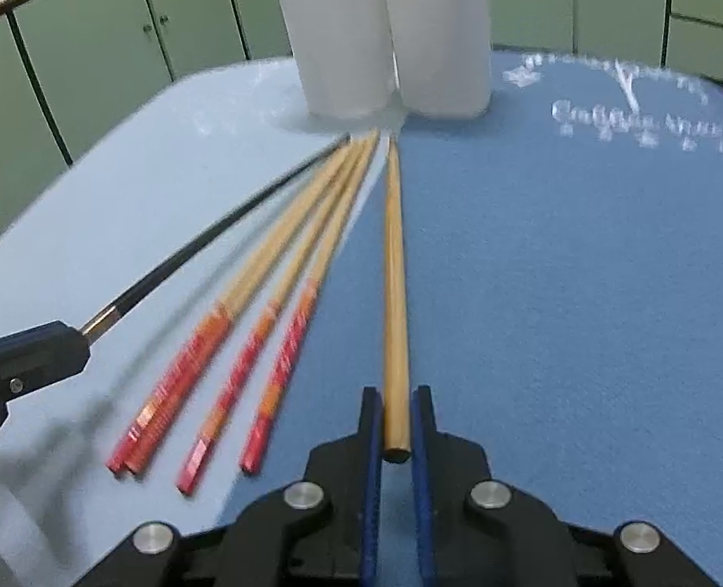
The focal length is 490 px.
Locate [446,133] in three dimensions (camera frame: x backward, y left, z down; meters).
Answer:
(-0.304, -0.056, -0.106)

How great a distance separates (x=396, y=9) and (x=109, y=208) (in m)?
0.247

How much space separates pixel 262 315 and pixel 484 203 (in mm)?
126

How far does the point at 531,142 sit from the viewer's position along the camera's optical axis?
281 mm

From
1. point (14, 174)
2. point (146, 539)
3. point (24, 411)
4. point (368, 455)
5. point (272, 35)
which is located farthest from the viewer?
point (272, 35)

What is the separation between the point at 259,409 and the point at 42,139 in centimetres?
151.8

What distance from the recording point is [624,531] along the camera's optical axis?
0.063 m

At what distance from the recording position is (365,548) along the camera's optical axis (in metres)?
0.070

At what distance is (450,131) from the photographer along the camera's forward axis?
30.5 cm

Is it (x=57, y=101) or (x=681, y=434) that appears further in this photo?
(x=57, y=101)

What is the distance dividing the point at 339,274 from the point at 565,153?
0.160 meters

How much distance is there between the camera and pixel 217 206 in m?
0.287

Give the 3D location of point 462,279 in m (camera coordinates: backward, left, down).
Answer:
(-0.207, -0.044, -0.006)

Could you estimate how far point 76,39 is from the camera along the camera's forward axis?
3.888 feet

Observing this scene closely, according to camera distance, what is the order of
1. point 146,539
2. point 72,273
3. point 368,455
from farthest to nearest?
point 72,273, point 368,455, point 146,539

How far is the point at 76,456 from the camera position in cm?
17.1

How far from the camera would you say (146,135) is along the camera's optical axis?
40.9cm

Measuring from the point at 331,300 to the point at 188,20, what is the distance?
179.9 cm

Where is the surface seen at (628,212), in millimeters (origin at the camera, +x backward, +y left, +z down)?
(-220, -137, -42)

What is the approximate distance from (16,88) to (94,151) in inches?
44.29

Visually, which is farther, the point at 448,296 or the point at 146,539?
the point at 448,296

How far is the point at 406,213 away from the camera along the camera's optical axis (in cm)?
24.7

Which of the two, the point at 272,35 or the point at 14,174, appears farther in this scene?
the point at 272,35
